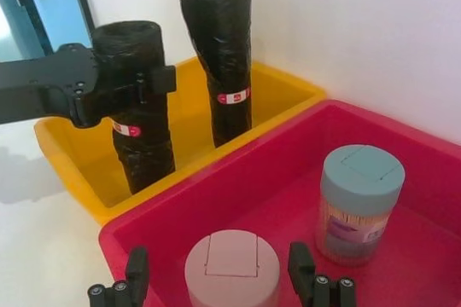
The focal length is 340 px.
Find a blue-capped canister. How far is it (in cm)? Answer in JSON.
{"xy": [359, 201], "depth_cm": 20.3}
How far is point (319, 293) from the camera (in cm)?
14.4
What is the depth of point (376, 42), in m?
0.272
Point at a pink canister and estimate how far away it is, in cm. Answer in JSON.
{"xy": [231, 283], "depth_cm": 16.6}
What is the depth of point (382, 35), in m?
0.266
